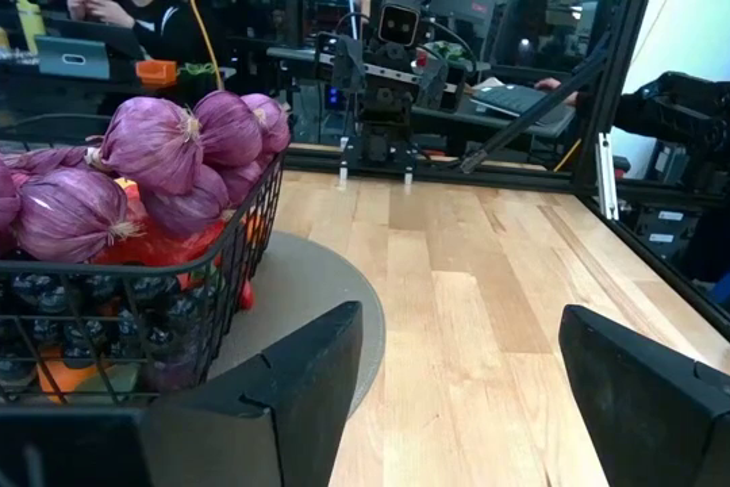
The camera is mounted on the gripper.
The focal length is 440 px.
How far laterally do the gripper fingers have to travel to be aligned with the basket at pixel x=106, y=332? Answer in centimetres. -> left by 19.3 centimetres
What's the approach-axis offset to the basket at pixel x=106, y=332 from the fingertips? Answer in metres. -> approx. 0.119 metres
